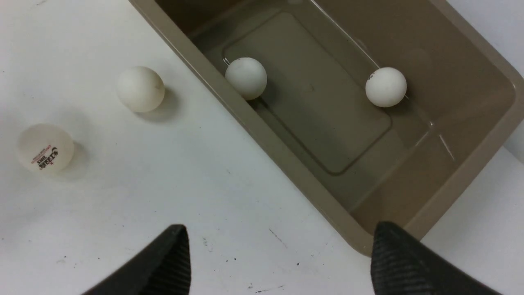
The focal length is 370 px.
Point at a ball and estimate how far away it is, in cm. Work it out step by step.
Pixel: (141, 89)
Endpoints: (130, 68), (151, 110)
Size in the image = √((151 - 130)² + (110 - 68)²) = 47 px
Physical size ≈ 3.9 cm
Distance = focal length × physical size / size in the image = 370 × 3.9 / 47 = 30.7 cm
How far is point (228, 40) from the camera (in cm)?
38.9
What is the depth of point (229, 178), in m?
0.342
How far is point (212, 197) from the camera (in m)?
0.333
